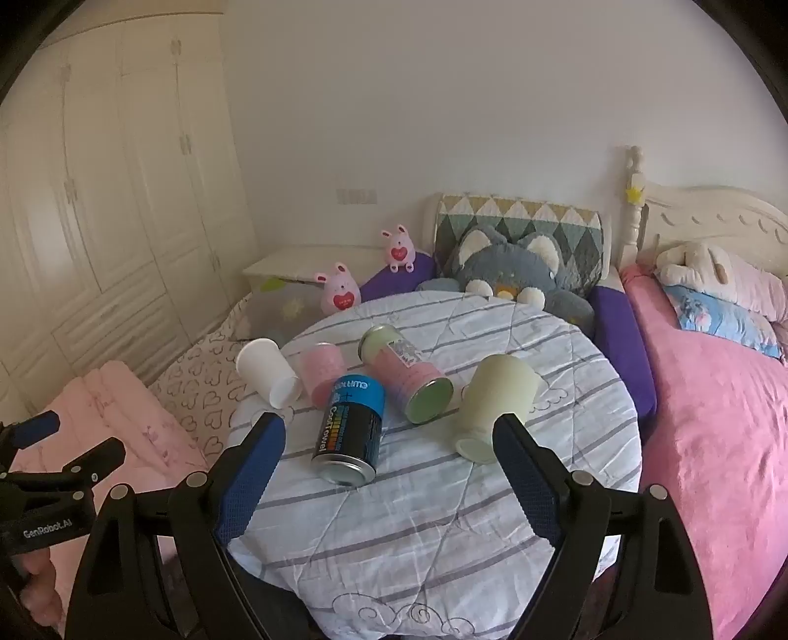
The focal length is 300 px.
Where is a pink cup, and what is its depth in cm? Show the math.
Pixel: (321, 363)
Edge pixels: (302, 381), (346, 367)
Apparent size = √((346 − 302)² + (381 − 367)²) = 46 px
Physical size ≈ 5.9 cm
Depth = focal length × physical size ÷ apparent size = 300 × 5.9 ÷ 46 = 38.5 cm
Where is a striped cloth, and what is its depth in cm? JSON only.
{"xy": [431, 550], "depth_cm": 22.3}
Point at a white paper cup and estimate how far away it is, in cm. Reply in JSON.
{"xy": [261, 365], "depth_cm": 38.3}
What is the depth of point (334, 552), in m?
0.228
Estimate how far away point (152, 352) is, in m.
1.467
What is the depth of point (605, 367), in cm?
37.8
